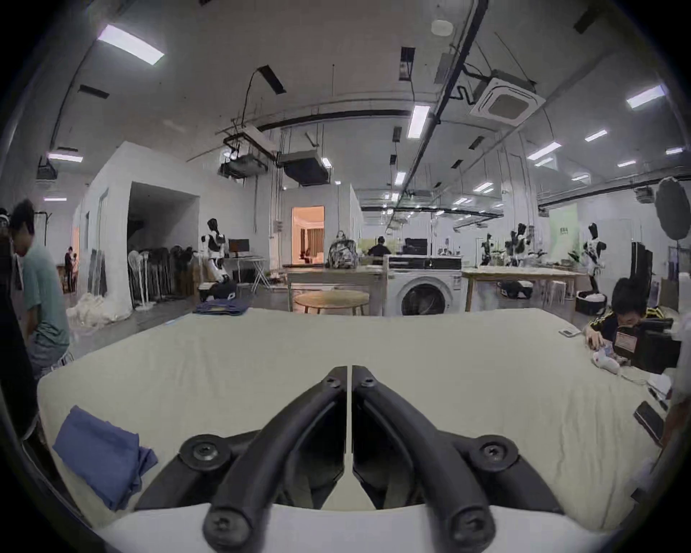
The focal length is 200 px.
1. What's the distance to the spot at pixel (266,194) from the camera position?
Approximately 5.65 m.
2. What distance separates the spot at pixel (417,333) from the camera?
Approximately 0.76 m.
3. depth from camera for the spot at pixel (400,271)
Approximately 1.44 m.
